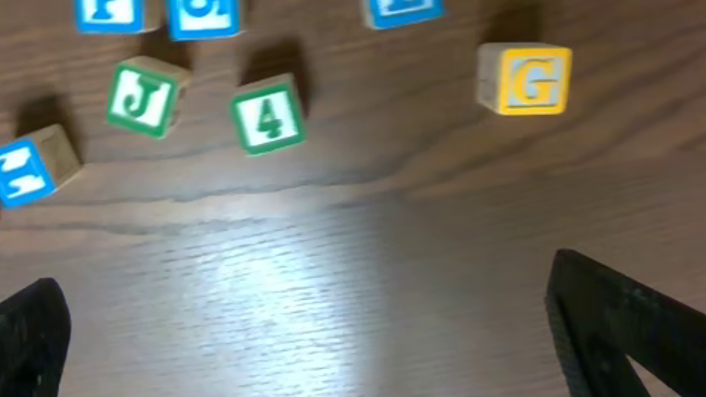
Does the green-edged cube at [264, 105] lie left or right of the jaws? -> left
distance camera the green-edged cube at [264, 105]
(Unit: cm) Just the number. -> 22.2
